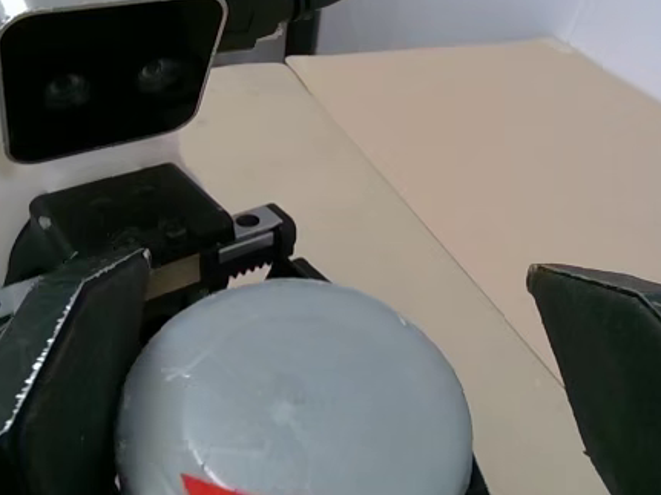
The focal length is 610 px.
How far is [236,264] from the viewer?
5.79 inches

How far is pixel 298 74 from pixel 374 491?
0.568 metres

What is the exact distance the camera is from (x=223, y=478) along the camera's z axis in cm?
7.4

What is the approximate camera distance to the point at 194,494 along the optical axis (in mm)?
73

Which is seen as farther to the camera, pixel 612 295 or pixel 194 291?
pixel 194 291

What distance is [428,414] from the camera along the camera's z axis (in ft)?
0.278

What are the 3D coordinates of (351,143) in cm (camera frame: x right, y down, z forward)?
(1.8, -8.9, 51.6)

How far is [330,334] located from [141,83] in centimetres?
6.4

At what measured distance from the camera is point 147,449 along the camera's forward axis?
0.075 m

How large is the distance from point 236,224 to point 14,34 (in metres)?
0.068

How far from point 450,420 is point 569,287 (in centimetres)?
2.6

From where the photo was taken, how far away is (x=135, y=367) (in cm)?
8.5

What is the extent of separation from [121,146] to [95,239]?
2.4 cm

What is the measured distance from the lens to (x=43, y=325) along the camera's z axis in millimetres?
65

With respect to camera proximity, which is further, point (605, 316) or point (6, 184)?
point (6, 184)

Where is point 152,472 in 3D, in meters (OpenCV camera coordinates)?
(-0.022, 0.027, 0.074)

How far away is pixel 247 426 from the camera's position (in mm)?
79

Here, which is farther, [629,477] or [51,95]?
[51,95]

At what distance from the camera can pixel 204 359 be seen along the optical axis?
86 mm

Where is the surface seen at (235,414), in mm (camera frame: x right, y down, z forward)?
(-12, 22, 80)
